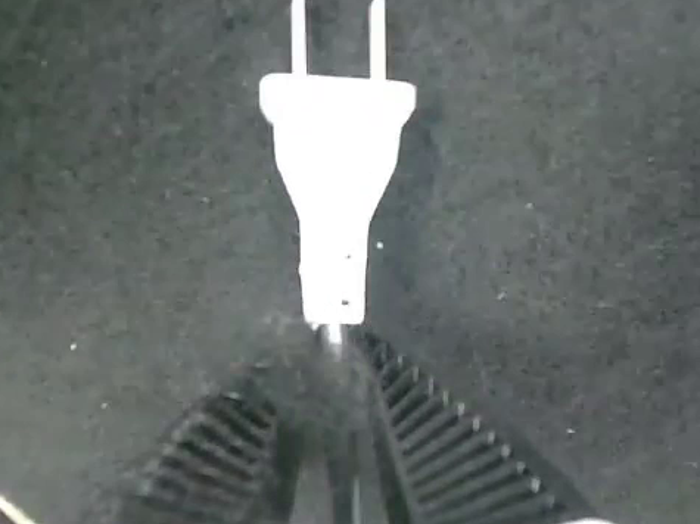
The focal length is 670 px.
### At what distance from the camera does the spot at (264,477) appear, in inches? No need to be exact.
The depth is 4 inches.

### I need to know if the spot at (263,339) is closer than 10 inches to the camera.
yes

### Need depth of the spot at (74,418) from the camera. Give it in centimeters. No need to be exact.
Roughly 14 centimeters from the viewpoint.

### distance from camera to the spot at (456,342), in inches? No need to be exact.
Maybe 6 inches.

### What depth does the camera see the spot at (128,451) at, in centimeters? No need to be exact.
Approximately 15 centimeters.

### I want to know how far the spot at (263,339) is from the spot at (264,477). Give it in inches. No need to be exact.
It comes to 2 inches.

